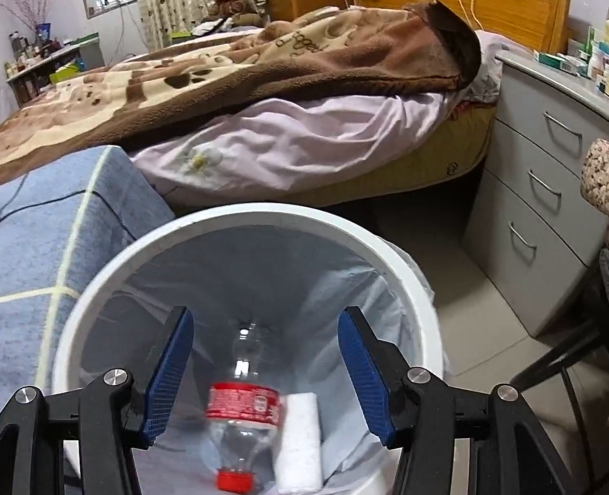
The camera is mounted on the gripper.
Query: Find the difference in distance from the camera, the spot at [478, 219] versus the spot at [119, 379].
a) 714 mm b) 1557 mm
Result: a) 714 mm
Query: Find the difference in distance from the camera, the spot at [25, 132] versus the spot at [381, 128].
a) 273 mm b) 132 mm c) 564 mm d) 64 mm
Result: b) 132 mm
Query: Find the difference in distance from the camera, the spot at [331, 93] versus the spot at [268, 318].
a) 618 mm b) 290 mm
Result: b) 290 mm
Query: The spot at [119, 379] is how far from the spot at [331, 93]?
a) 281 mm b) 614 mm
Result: b) 614 mm
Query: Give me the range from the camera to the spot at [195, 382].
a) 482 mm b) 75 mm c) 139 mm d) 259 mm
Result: d) 259 mm
